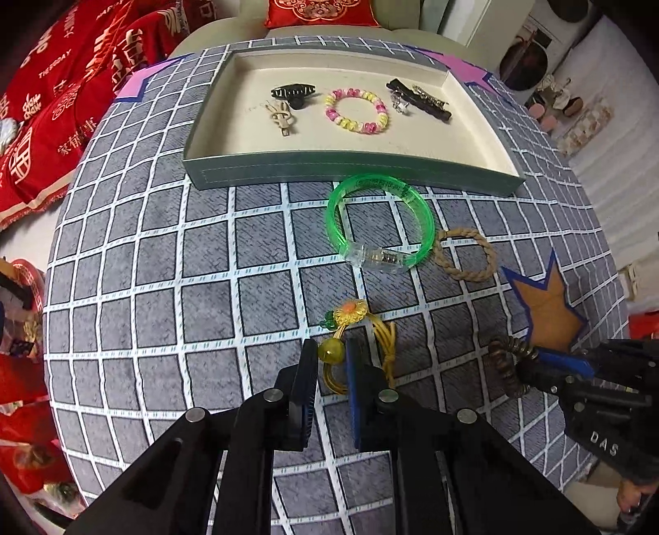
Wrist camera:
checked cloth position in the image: (165, 287)
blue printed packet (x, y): no blue printed packet in this image
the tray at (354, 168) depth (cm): 16.7
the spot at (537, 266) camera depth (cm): 18.9
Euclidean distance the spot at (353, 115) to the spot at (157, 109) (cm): 23.1
